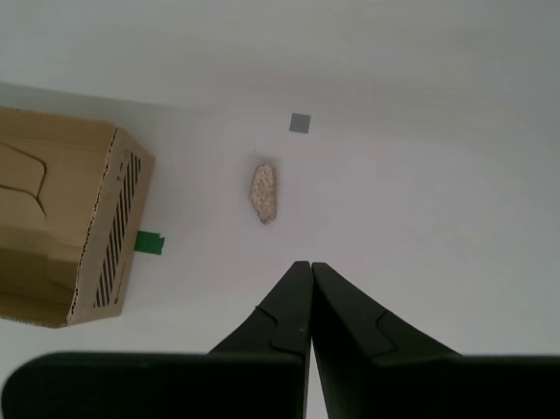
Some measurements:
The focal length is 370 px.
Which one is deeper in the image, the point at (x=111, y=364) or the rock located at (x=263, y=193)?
The rock located at (x=263, y=193).
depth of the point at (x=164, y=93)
50.6 centimetres.
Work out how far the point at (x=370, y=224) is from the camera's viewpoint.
46.0 centimetres.
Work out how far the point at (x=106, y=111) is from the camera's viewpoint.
50.2 centimetres.
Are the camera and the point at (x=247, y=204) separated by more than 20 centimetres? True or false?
True.
